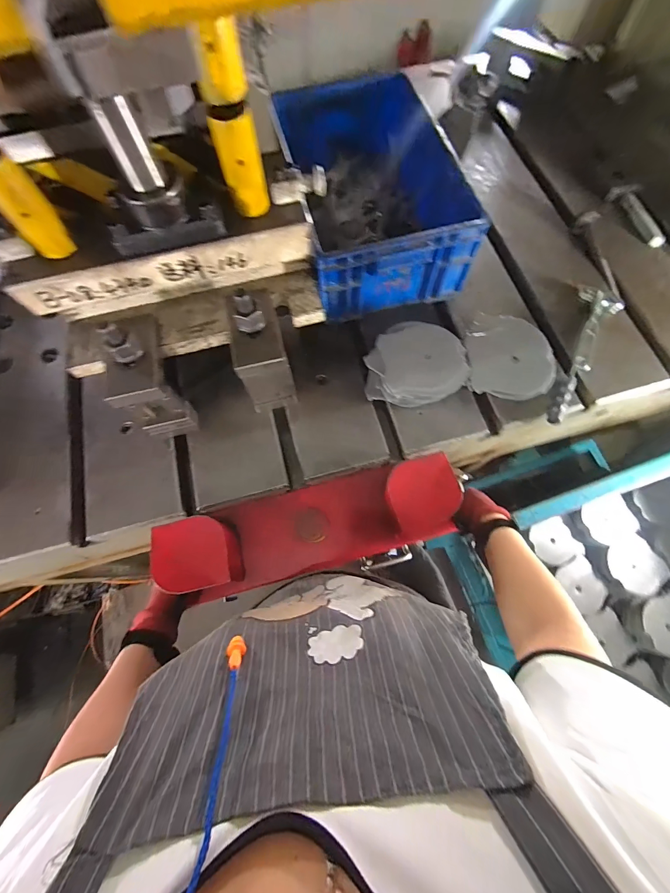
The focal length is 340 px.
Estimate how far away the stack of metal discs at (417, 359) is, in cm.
65.3
